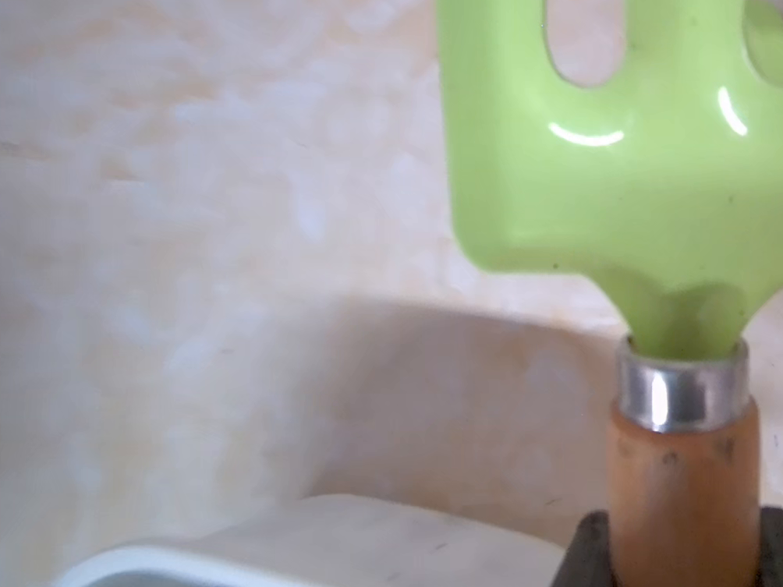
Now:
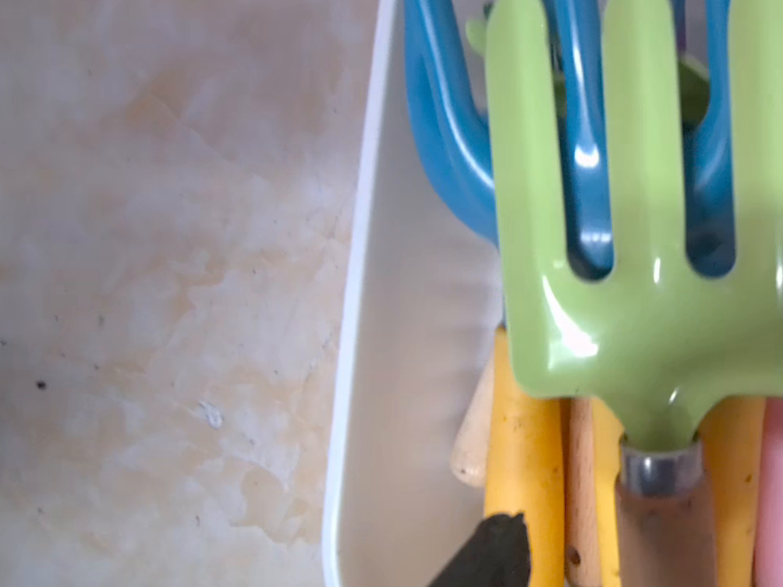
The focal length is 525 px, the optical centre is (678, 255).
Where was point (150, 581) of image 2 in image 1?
out of view
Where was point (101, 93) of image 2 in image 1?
out of view
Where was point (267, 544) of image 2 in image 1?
out of view
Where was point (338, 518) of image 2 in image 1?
out of view
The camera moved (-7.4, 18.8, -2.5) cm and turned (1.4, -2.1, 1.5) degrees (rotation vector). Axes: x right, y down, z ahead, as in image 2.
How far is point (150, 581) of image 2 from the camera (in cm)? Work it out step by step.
In image 1: out of view, so can't triangulate
Estimated depth: about 25.1 cm
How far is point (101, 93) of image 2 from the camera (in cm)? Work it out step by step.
In image 1: out of view, so can't triangulate
Estimated depth: about 27.3 cm
